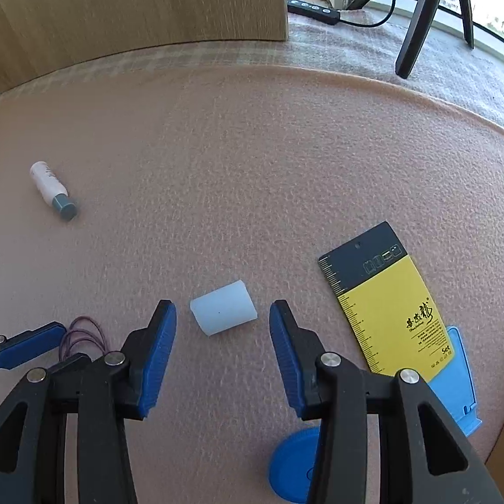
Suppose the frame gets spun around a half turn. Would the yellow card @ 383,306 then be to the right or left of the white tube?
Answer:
Left
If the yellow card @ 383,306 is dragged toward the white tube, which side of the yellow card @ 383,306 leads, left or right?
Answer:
Left
